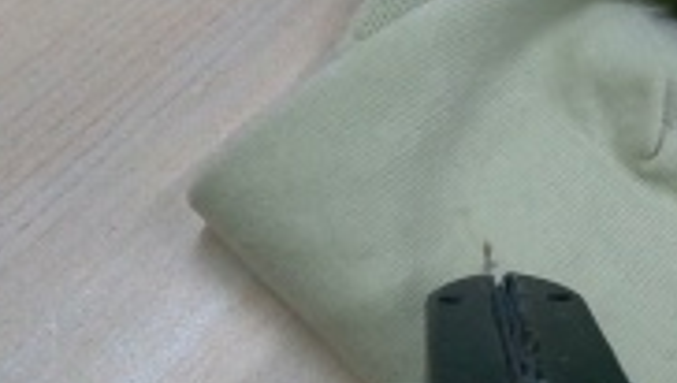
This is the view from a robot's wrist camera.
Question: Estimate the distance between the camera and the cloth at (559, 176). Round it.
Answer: Estimated at 12 cm.

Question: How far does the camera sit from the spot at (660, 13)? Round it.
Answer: Somewhere near 13 cm.

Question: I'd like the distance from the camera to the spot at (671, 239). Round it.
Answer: Roughly 12 cm.

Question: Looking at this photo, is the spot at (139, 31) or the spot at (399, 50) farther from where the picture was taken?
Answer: The spot at (139, 31), I'd say.

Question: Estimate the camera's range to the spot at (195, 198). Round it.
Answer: About 12 cm from the camera.

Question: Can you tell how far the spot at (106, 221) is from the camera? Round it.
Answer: Approximately 13 cm.

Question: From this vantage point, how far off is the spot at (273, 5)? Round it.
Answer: It's about 15 cm away.

